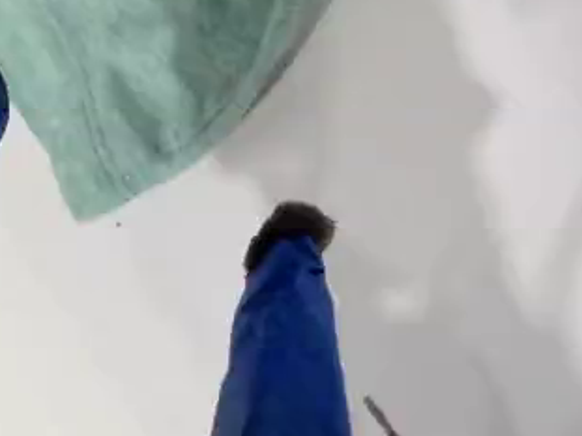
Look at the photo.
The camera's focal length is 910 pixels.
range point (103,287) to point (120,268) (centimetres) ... 1.0
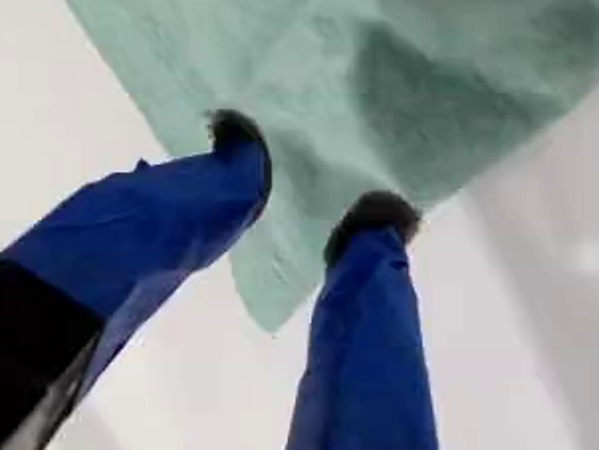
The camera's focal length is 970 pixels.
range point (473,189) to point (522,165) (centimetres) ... 1.7
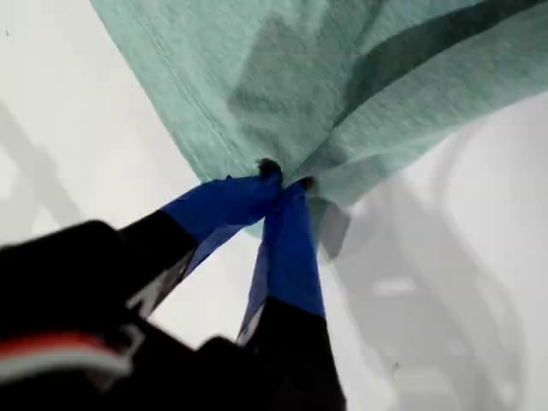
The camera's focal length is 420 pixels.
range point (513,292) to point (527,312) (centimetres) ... 1.1
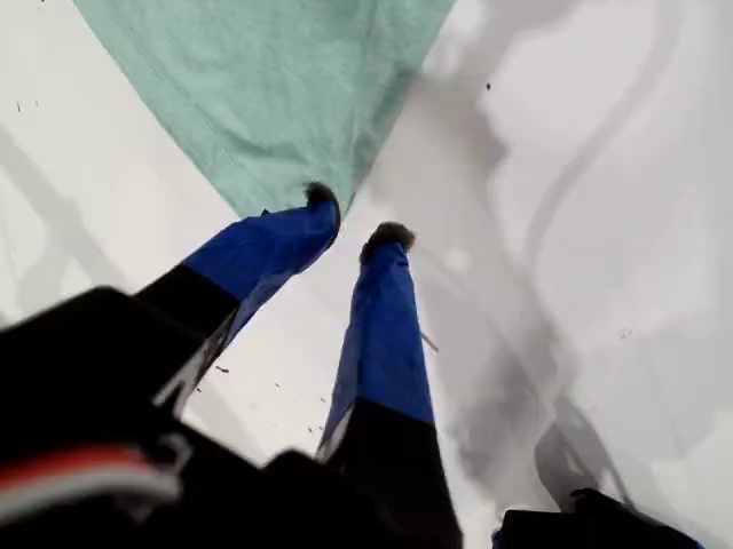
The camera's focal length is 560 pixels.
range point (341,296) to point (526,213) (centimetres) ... 12.0
